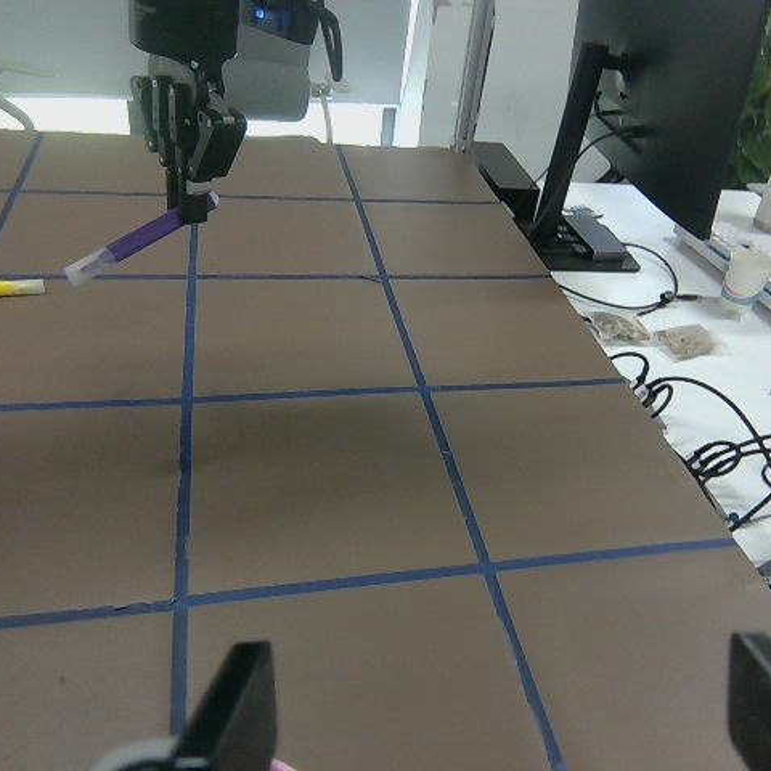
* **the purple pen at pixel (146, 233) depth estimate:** 23 in.
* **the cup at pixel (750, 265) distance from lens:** 46 in.
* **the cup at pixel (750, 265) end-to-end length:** 4 in.
